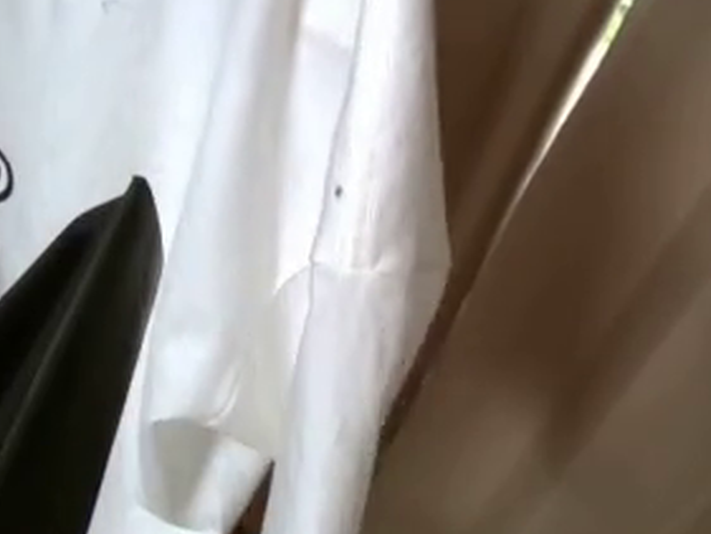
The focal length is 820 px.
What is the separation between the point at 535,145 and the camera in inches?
30.12

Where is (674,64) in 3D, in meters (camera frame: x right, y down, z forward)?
(0.247, -0.155, 0.609)

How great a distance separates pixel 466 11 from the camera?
2.656ft

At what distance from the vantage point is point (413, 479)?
115.8cm

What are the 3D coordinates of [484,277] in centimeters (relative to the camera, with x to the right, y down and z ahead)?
(14.4, 1.1, 87.9)

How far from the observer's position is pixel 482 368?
3.067 ft

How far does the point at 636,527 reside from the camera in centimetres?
78.5

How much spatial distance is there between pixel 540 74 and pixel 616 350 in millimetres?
265

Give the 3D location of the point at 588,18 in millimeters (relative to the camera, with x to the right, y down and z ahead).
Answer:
(199, -209, 674)

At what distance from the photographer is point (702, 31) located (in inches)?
22.93

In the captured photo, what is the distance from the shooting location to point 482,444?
0.998 meters

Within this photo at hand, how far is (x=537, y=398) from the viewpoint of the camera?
0.878 meters

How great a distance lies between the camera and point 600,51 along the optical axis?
0.668 metres
